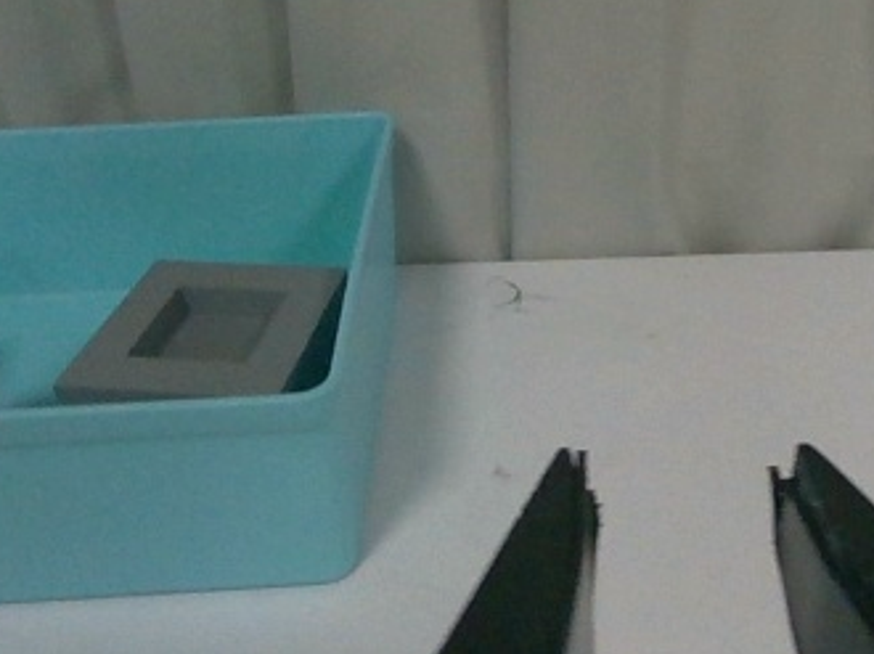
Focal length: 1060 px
1. What lateral correction lines the TCP up with the box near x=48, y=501? Report lengths in millimetres. Use a full sentence.
The left/right gap between the gripper fingers and the box measures 191 millimetres to the left.
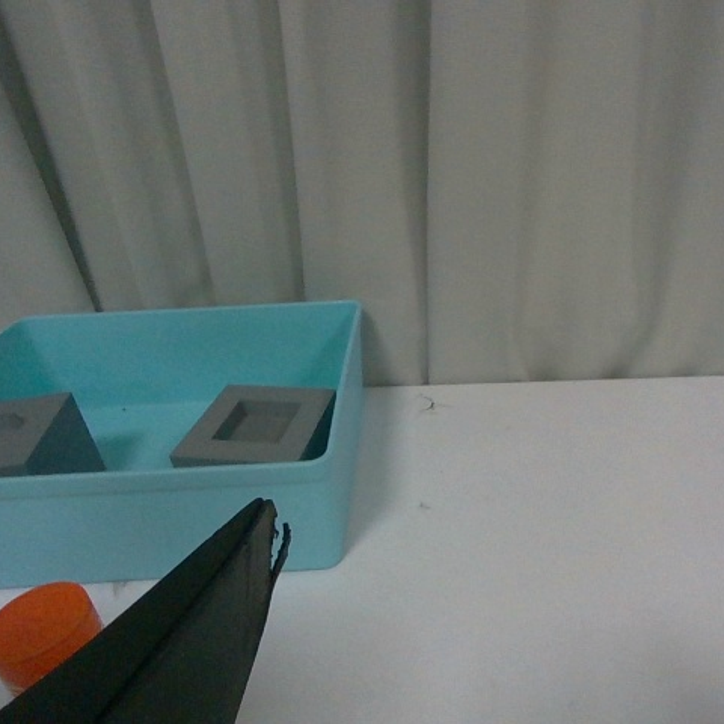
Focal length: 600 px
2. What lateral correction lines the TCP up with the box near x=157, y=522? Report lengths in millimetres. Use a full sentence.
The left/right gap between the gripper fingers and the box near x=157, y=522 measures 192 millimetres to the left.
